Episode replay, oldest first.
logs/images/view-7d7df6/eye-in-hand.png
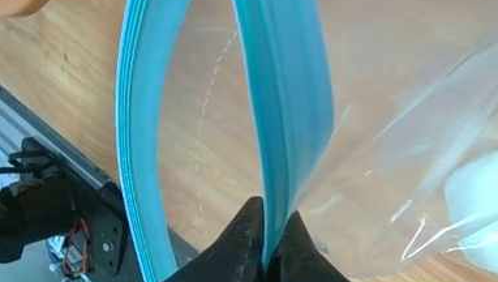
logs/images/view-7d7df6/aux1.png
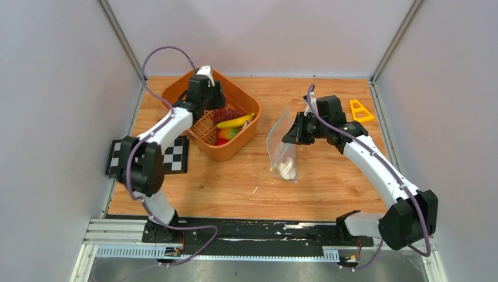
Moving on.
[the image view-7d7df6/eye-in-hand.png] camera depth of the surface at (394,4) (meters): 0.320
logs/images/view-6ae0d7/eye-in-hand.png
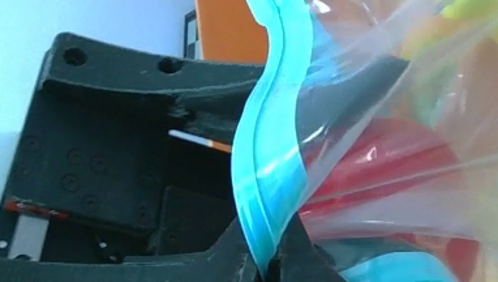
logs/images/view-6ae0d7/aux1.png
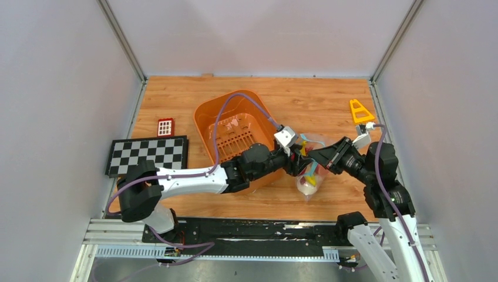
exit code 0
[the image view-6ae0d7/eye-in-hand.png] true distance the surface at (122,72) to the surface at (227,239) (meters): 0.097
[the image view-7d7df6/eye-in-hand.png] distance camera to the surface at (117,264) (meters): 0.563
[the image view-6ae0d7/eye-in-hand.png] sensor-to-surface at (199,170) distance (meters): 0.212
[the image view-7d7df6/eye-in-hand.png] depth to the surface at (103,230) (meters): 0.570
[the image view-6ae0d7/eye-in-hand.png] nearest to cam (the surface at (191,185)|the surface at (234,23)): surface at (191,185)
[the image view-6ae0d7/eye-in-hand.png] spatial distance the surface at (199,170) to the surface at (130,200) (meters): 0.029
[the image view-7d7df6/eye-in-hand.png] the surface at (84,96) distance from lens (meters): 0.571
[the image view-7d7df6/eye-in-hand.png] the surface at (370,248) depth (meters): 0.359
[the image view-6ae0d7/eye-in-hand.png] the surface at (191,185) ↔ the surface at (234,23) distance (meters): 0.317
